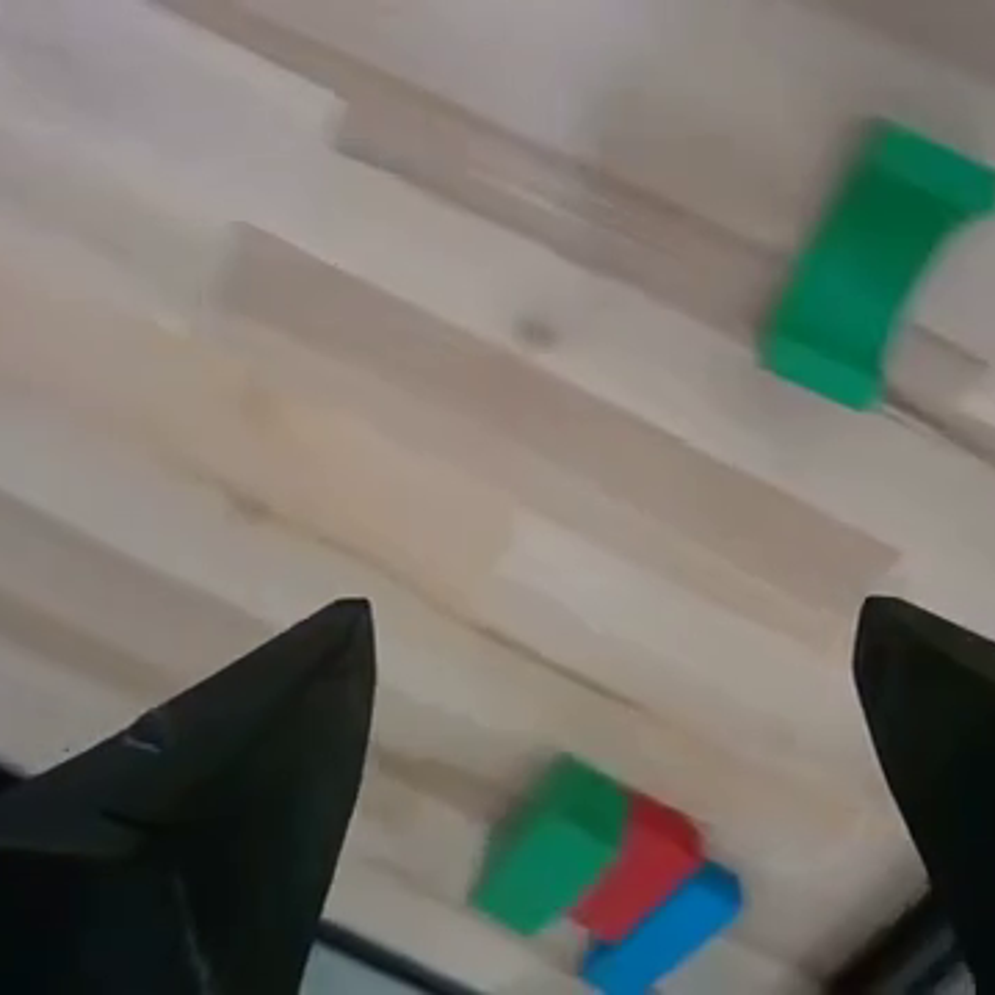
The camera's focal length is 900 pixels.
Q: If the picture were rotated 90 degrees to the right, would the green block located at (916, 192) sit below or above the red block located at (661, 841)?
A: Below.
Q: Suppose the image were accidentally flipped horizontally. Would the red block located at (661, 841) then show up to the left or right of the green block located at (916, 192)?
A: Right.
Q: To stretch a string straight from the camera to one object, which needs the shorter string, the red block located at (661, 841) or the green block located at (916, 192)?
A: The green block.
